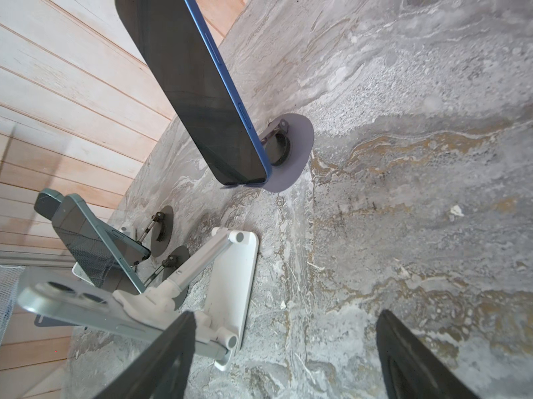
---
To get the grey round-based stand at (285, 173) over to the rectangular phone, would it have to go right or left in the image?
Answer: left
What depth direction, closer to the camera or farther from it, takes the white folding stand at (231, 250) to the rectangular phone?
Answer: closer
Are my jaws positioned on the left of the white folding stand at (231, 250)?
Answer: no
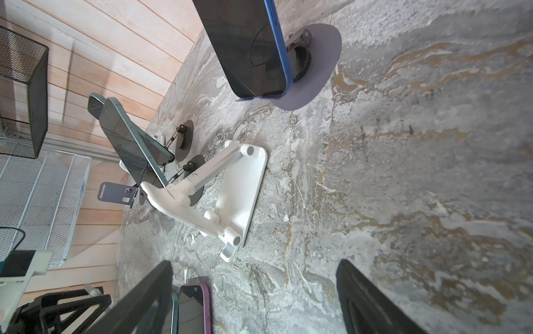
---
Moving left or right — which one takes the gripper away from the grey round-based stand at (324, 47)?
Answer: left
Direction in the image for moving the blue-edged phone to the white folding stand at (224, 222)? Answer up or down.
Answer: down
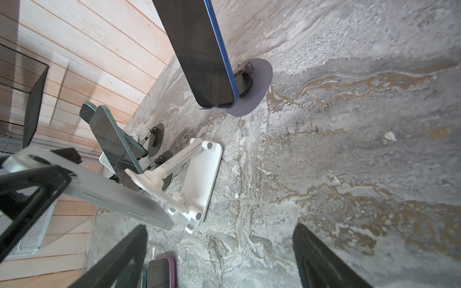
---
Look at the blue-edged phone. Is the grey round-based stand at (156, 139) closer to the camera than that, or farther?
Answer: farther
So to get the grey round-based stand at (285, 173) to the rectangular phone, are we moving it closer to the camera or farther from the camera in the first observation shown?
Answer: closer
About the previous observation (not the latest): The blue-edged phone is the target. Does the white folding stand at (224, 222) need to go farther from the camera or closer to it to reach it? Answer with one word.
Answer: closer
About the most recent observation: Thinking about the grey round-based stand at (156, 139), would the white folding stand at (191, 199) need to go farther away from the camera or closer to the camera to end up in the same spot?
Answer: farther
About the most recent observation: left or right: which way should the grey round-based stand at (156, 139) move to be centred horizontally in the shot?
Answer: right
